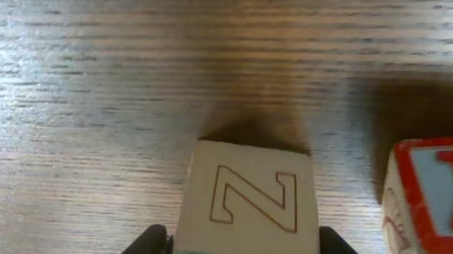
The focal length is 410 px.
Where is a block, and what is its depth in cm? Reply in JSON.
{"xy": [246, 249], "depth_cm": 7.9}
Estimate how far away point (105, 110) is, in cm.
9.7
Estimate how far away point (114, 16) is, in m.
0.08
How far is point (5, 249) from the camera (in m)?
0.15
